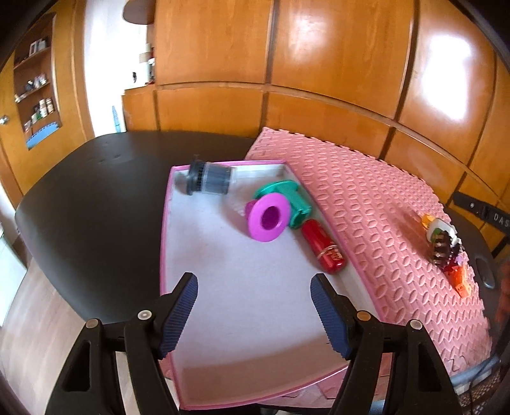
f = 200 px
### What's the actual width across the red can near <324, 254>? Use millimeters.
about 26 millimeters

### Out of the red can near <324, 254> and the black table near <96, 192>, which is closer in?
the red can

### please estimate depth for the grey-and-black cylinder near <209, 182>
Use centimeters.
about 24.9 centimeters

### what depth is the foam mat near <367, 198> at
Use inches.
about 13.1 inches

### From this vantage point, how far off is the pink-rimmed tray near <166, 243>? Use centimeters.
about 18.8 centimeters

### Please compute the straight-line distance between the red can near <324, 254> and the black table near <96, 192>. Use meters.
about 0.458 meters

